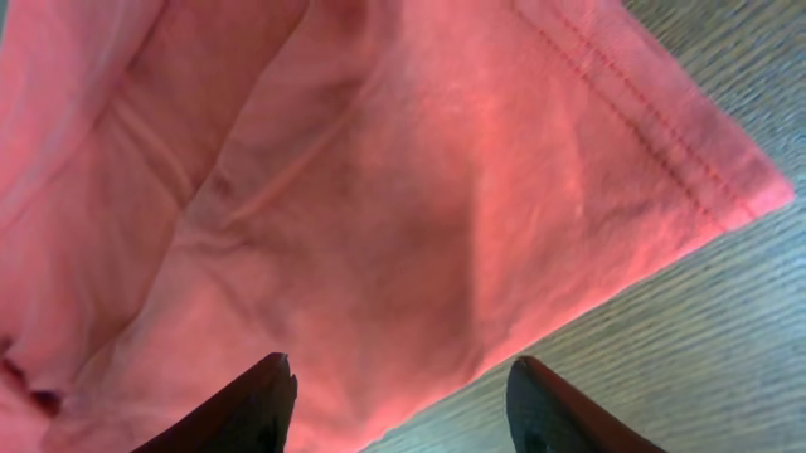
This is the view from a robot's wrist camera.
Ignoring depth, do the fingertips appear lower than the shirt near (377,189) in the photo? Yes.
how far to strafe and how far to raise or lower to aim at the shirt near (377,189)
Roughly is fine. Left: 1 cm, up: 2 cm.
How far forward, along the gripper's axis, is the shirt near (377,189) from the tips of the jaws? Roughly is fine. 7 cm.
